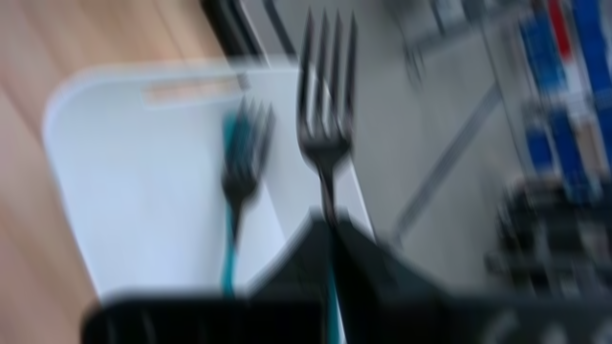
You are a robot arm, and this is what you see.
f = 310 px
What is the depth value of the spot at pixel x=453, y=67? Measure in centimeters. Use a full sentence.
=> Relative to the camera, the spot at pixel x=453, y=67 sits at a depth of 287.9 cm.
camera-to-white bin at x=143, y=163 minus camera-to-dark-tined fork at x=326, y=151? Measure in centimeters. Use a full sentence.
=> Relative to the dark-tined fork at x=326, y=151, the white bin at x=143, y=163 is further back by 6.8 cm.
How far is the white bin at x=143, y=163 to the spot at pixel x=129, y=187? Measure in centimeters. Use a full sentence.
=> The white bin at x=143, y=163 and the spot at pixel x=129, y=187 are 1.6 cm apart.
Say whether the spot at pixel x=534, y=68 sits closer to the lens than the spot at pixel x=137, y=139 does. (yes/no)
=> No.
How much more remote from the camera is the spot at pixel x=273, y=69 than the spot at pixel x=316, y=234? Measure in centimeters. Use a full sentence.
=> The depth of the spot at pixel x=273, y=69 exceeds that of the spot at pixel x=316, y=234 by 7.8 cm.
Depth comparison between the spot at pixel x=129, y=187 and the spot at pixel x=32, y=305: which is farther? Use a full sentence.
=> Out of the spot at pixel x=129, y=187 and the spot at pixel x=32, y=305, the one further from the camera is the spot at pixel x=129, y=187.
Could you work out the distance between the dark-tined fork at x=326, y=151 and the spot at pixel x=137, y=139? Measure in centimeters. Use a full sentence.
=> In the real scene, the dark-tined fork at x=326, y=151 and the spot at pixel x=137, y=139 are separated by 12.5 cm, point to point.
